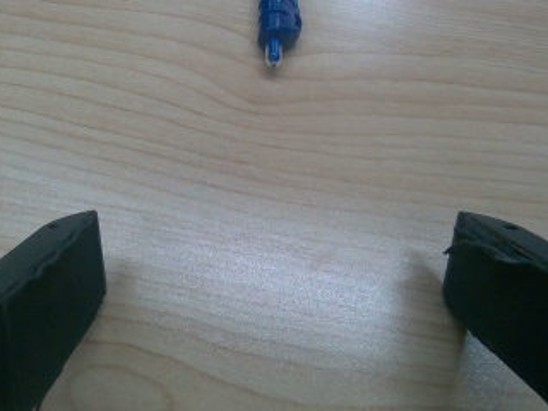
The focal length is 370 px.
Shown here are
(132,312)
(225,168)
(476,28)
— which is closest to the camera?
(132,312)

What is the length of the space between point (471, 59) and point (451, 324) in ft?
0.33

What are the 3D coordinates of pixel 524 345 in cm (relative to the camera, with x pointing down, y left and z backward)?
(2.5, -4.5, -7.1)

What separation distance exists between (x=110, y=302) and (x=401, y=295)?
0.08 metres

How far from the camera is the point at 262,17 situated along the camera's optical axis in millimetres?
141

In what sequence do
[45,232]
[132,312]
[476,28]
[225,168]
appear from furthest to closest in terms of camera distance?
[476,28] > [225,168] > [132,312] > [45,232]

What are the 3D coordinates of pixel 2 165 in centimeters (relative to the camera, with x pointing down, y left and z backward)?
(-1.3, 8.6, -11.0)

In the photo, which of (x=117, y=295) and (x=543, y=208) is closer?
(x=117, y=295)

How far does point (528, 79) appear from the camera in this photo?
0.14 m

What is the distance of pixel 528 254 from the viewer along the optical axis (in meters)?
0.07

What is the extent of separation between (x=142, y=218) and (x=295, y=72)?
2.99 inches

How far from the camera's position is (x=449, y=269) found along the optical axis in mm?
88

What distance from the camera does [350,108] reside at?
0.431ft

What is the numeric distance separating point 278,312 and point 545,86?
12.7 centimetres

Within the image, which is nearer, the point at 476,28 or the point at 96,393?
the point at 96,393

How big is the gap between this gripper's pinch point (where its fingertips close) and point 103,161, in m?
0.06

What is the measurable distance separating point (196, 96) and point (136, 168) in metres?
0.04

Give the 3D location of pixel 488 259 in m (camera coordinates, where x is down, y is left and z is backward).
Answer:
(0.011, -0.042, -0.076)

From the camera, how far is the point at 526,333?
71 millimetres

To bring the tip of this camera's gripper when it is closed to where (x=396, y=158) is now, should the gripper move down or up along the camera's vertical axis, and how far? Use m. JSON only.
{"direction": "up", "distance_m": 0.022}

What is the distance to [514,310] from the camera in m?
0.07

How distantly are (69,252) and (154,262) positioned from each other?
0.111ft

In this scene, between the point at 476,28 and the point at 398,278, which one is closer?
the point at 398,278

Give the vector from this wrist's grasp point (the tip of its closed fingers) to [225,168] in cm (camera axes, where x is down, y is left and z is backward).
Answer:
(-1.8, 1.4, -0.4)

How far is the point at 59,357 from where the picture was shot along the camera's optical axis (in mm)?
65

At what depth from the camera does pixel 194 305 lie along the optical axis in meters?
0.10

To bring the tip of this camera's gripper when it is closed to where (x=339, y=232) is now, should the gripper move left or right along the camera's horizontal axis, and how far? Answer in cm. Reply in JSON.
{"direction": "right", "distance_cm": 2.0}
